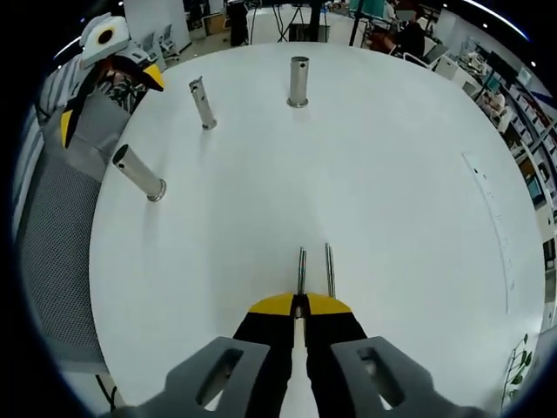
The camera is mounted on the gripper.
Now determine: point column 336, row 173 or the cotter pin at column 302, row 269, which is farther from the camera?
point column 336, row 173
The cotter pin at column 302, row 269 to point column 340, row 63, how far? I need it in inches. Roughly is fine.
15 in
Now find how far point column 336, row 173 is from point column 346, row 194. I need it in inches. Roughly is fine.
1 in
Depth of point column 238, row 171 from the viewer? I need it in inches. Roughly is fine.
6 in
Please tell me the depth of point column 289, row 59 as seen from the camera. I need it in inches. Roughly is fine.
11 in
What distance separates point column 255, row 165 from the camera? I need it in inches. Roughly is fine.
6 in
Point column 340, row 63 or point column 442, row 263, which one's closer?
point column 442, row 263
